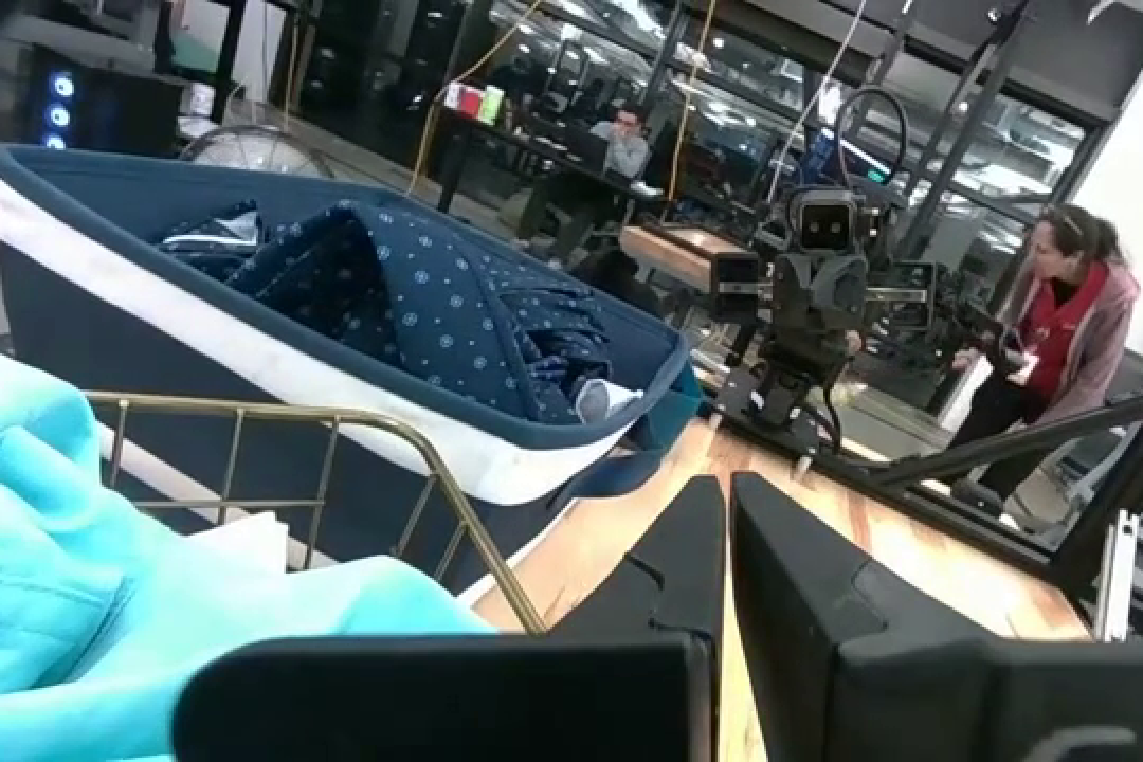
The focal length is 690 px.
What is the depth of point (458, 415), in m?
0.25
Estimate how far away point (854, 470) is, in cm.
76.7
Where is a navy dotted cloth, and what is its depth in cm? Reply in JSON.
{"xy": [460, 282], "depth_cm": 26.8}
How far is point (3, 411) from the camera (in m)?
0.15
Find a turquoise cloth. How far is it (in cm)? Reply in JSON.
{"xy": [121, 604], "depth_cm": 14.4}
